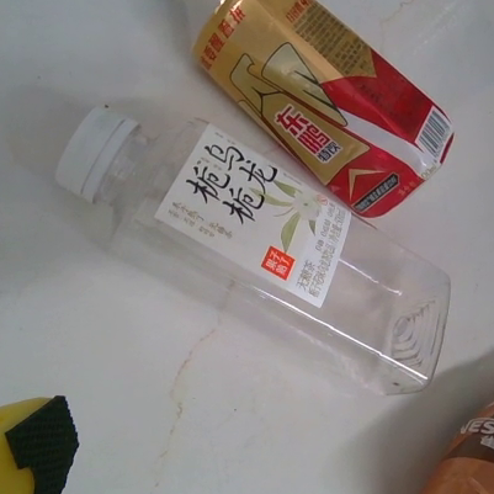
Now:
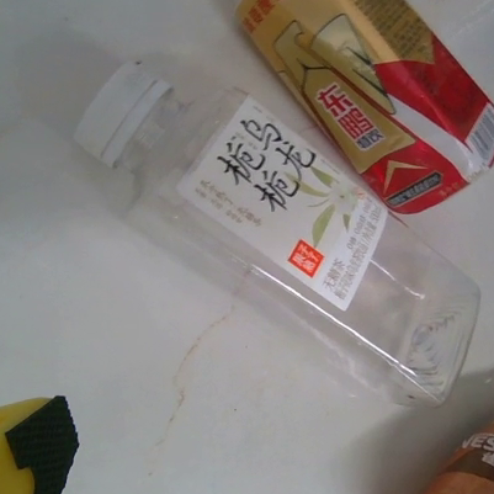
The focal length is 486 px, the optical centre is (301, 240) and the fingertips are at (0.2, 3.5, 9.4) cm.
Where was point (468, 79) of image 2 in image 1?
[411, 86]
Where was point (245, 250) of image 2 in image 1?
[221, 262]
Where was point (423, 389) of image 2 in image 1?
[408, 376]
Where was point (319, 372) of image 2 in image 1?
[311, 375]
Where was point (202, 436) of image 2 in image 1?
[204, 445]
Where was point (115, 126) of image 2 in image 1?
[90, 163]
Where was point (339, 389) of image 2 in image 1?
[331, 388]
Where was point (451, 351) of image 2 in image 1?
[429, 337]
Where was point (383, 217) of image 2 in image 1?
[347, 219]
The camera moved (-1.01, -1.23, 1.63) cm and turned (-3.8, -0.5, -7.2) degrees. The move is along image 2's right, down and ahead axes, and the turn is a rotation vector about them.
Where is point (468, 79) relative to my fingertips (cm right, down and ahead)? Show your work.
Same point in image 1: (411, 86)
Lens distortion: small
Without the rotation = (411, 86) rotated by (3.8, 0.5, 7.2) degrees = (439, 65)
Shift in x = 439 - 468 = -29 px
Pixels from centre = 439 - 301 = 138 px
Depth = (focal length * move right - pixels from centre * move ahead) / shift = (486 * (-1.01) - 138 * 1.63) / (-29) = (-490.86 - 224.94) / (-29) = -715.8 / (-29) = 24.7 cm
Right of the camera: about 8.6 cm
Down from the camera: about -8.3 cm
From the fingertips = (right, down, depth) - fingertips = (8.6, -8.3, 24.7) - (0.2, 3.5, 9.4) = (8.4, -11.8, 15.3) cm
Between the fingers? no
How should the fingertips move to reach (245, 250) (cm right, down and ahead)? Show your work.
Same point in image 1: (221, 262)
Lens distortion: small
Without the rotation = (221, 262) rotated by (3.8, 0.5, 7.2) degrees = (225, 220)
Shift in y = 220 - 250 = -30 px
Pixels from centre = 220 - 240 = -20 px
Depth = (focal length * move down - pixels from centre * move ahead) / shift = (486 * (-1.23) - (-20) * 1.63) / (-30) = (-597.78 - (-32.6)) / (-30) = -565.18 / (-30) = 18.8 cm
Right of the camera = (x - centre x) * depth / focal length = (245 - 301) * 18.8 / 486 = -2.2 cm
Down from the camera = (y - centre y) * depth / focal length = (250 - 240) * 18.8 / 486 = 0.4 cm
From the fingertips = (right, down, depth) - fingertips = (-2.2, 0.4, 18.8) - (0.2, 3.5, 9.4) = (-2.4, -3.1, 9.4) cm
Between the fingers? no
